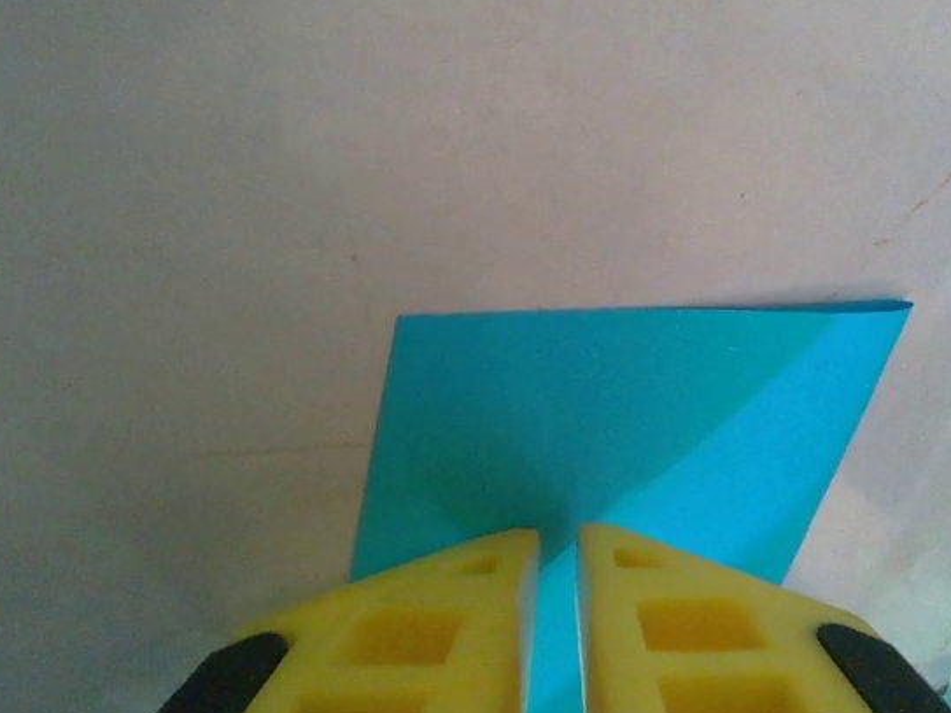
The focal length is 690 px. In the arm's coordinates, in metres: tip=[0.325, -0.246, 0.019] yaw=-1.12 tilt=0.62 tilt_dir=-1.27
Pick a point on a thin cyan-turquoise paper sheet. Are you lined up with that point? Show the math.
Thin cyan-turquoise paper sheet: at (689, 426)
Spot straight below the gripper: (544, 554)
Error right in the image: about 0.024 m
Error up in the image: about 0.011 m
Image right, in the arm's axes = (cos(yaw), sin(yaw)) = (cos(-1.12), sin(-1.12)) = (0.436, -0.900)
Image up, in the arm's axes = (-sin(yaw), cos(yaw)) = (0.900, 0.436)
Move = error right * image right + error up * image up = 0.024 * (0.436, -0.900) + 0.011 * (0.900, 0.436) = (0.020, -0.017) m
New position = tip + move = (0.325, -0.246) + (0.020, -0.017) = (0.345, -0.263) m
Length of the move = sqrt(0.020^2 + (-0.017)^2) = 0.026 m
Lined up (within 0.02 m)? 0.026 >= 0.02, so no
